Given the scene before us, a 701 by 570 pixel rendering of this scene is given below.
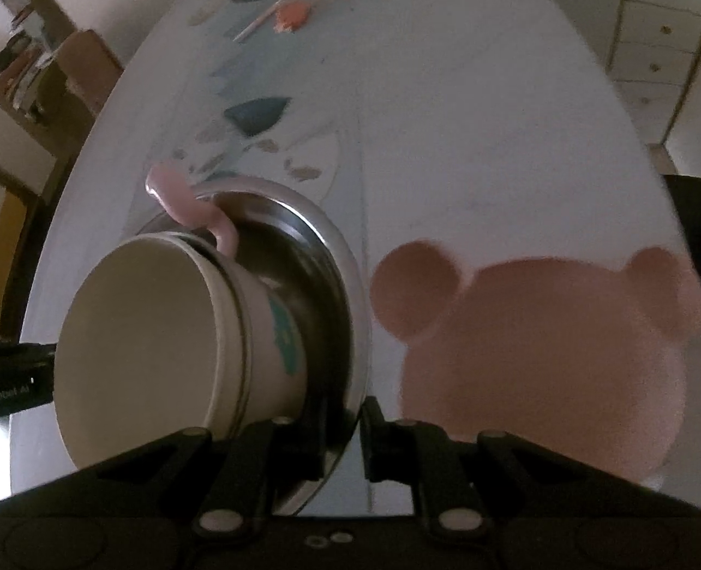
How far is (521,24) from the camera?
441 millimetres

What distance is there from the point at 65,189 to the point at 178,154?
0.811ft

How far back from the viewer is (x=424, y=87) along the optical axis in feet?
1.380

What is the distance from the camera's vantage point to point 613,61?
2.621 feet

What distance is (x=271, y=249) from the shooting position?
178 millimetres

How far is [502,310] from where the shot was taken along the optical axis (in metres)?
0.259

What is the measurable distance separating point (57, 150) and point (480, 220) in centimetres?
259.1

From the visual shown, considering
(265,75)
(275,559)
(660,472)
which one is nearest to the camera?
(275,559)

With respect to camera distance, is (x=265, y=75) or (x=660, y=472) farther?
(x=265, y=75)

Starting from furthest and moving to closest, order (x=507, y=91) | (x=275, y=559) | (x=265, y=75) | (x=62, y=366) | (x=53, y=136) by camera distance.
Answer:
(x=53, y=136)
(x=265, y=75)
(x=507, y=91)
(x=62, y=366)
(x=275, y=559)

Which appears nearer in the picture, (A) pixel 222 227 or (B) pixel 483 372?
(A) pixel 222 227

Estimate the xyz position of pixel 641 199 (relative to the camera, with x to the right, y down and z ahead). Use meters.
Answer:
(0.274, -0.084, 0.305)

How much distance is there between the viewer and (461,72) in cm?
41.9

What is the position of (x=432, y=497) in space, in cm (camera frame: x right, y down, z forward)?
(1.4, 3.6, 6.2)

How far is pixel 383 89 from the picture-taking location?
0.432 meters

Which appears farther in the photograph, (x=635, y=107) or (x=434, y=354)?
(x=635, y=107)

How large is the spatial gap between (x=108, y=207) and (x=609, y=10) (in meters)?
1.116

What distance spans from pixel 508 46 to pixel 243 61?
37.8 centimetres

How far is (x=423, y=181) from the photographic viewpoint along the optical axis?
36.6cm

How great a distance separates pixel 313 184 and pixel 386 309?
7.24 inches

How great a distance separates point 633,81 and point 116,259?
127.1 centimetres

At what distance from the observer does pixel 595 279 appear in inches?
9.35

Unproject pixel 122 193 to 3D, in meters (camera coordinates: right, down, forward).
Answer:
(-0.305, -0.128, 0.476)
